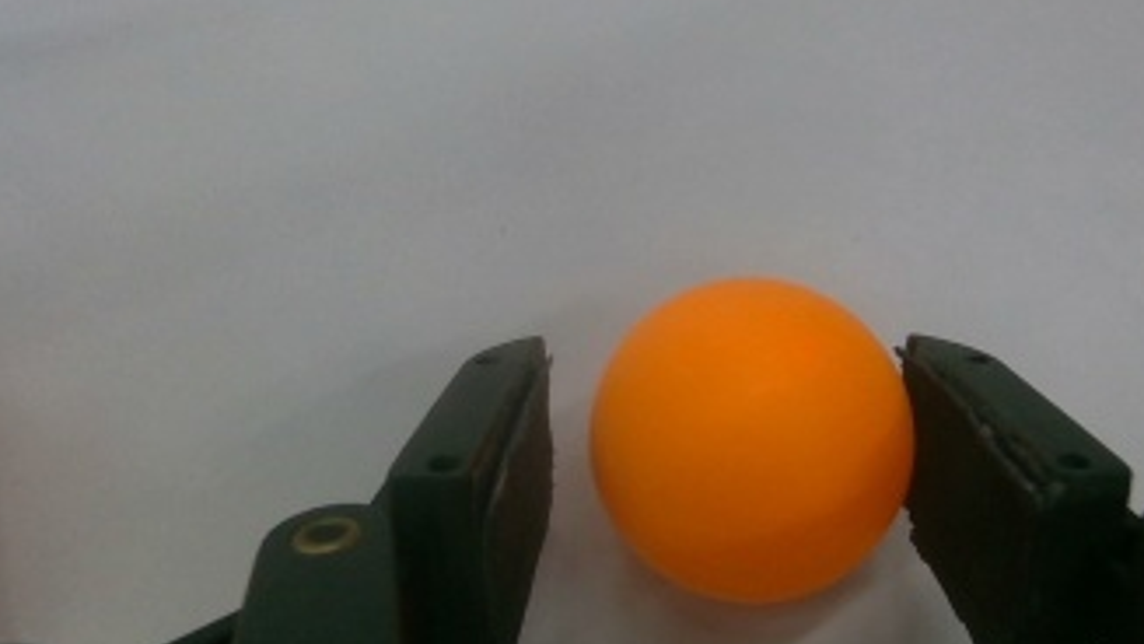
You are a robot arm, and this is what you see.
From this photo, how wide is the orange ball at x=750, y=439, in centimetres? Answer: Around 3 cm across.
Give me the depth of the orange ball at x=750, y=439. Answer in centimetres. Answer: I'd say 7 cm.
